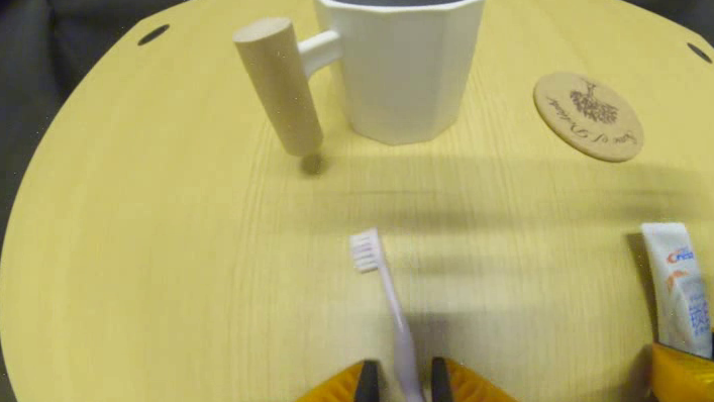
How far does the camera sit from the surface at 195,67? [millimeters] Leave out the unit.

290

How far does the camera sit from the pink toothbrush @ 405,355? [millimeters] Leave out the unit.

141

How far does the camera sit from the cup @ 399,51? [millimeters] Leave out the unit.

134

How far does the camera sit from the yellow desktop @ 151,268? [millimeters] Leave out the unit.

185

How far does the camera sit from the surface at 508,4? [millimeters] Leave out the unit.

291

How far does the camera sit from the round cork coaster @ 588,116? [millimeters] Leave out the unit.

196

